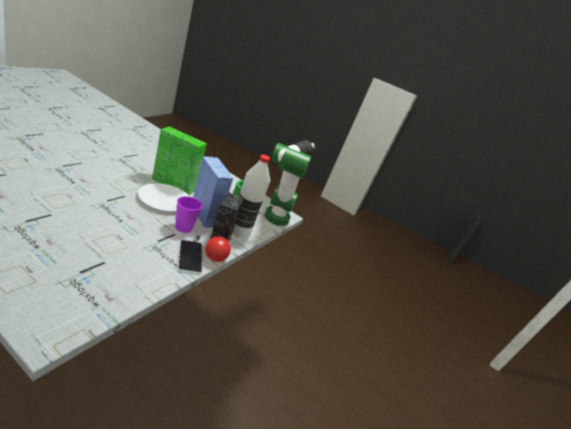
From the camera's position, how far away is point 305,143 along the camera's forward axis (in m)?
1.676

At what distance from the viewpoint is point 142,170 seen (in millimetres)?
1519

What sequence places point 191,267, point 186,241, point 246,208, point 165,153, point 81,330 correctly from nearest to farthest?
point 81,330, point 191,267, point 186,241, point 246,208, point 165,153

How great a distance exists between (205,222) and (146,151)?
0.611 metres

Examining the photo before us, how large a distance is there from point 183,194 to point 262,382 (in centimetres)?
103.6

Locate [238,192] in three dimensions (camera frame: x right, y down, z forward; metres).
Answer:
(-0.210, -0.096, 1.597)

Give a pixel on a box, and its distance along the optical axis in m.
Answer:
(178,159), 1.415 m

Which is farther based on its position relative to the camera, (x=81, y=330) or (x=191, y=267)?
(x=191, y=267)

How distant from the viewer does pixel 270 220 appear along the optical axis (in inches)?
59.51

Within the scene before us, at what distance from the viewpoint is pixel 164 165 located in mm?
1442

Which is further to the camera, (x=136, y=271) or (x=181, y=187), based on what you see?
(x=181, y=187)

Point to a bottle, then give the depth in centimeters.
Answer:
[252,197], 127.7 centimeters

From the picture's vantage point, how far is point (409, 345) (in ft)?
8.022

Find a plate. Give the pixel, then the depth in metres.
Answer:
(161, 196), 1.395 metres

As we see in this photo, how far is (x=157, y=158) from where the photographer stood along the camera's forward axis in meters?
1.438

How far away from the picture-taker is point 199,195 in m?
1.355

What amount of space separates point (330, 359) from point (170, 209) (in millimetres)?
1343

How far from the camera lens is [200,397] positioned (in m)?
1.631

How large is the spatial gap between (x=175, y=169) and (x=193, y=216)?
1.017 ft

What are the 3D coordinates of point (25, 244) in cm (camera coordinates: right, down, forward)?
(-71.1, 8.1, 96.4)

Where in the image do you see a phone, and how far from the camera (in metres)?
(190, 257), 1.144 metres
